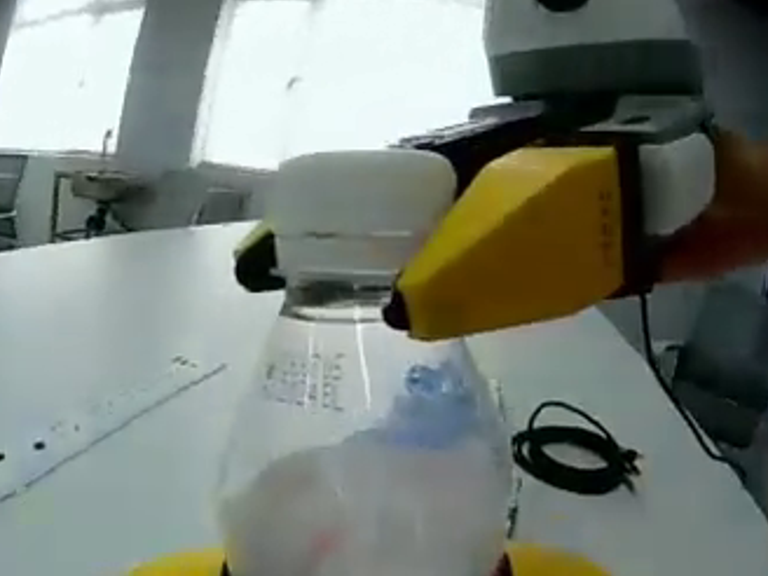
If this photo were flipped left-to-right, would the white cap near [350, 209] be to the right or left of the power strip?
=> Left.
A tool is carried from the bottle near [366, 460] straight over to the power strip. Does it head right or left in the picture?
=> Left.
